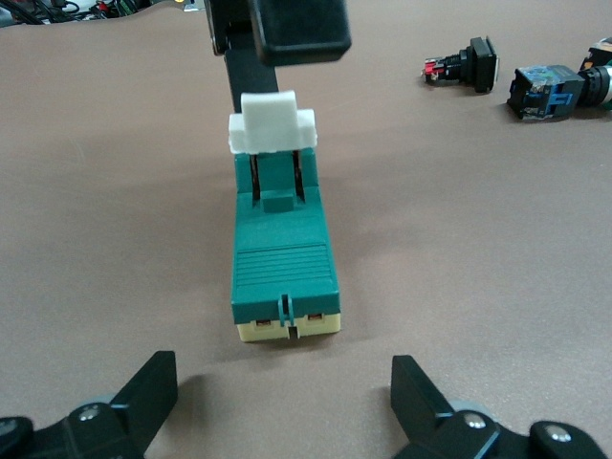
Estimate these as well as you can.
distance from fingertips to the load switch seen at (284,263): 2.0 in.
